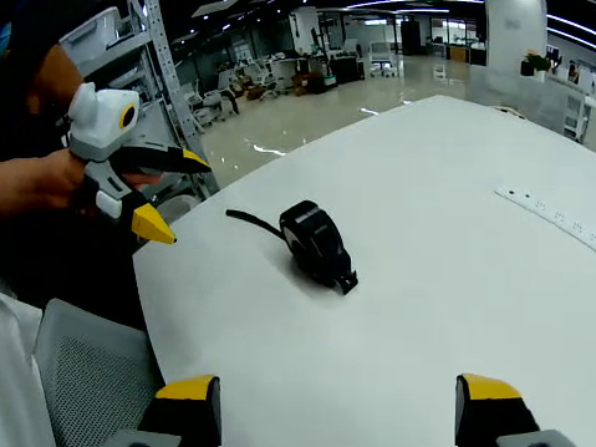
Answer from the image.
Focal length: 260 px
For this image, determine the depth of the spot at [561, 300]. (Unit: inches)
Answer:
7.5in
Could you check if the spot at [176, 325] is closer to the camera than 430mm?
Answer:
yes
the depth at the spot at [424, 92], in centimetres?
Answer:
360.3cm
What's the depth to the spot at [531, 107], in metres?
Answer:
0.641m
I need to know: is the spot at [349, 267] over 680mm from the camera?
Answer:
no
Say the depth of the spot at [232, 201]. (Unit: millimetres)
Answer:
519mm
